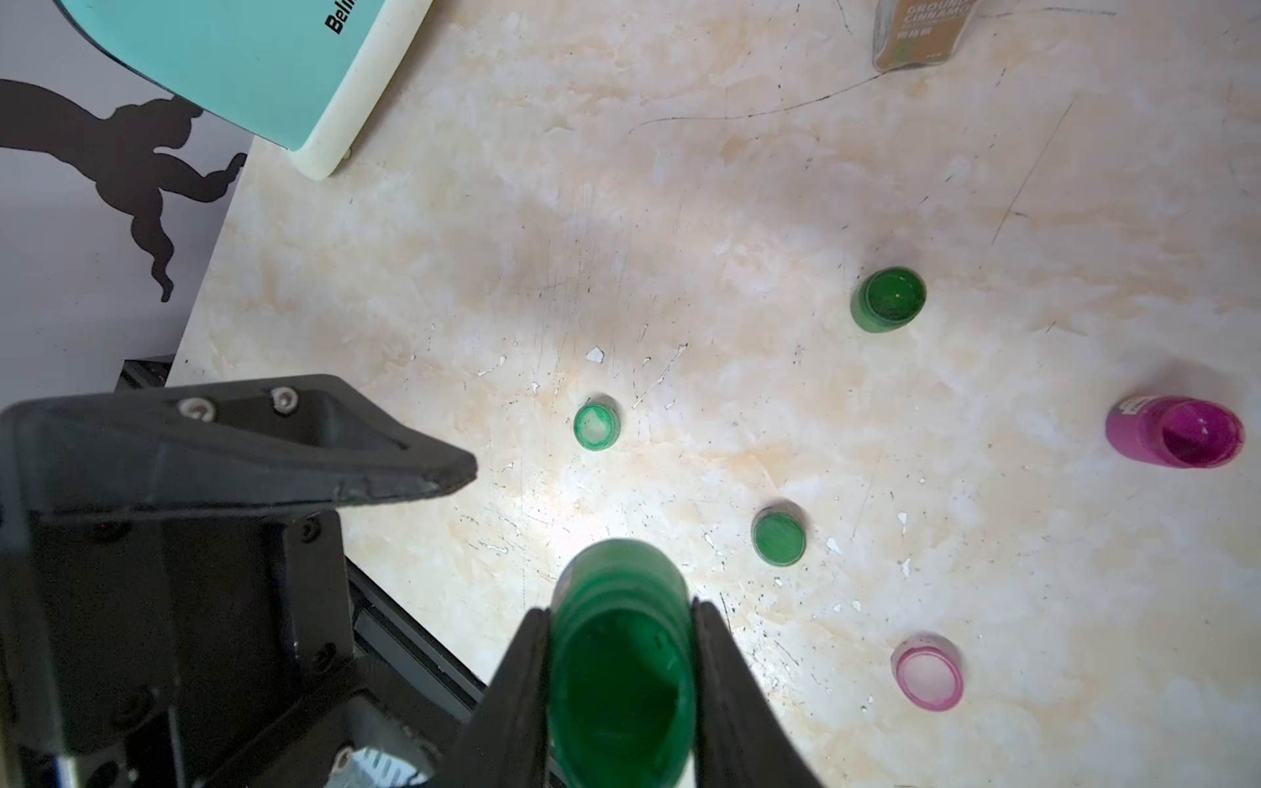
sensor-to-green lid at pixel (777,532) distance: 28.1 centimeters
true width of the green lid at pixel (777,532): 3.2 centimeters
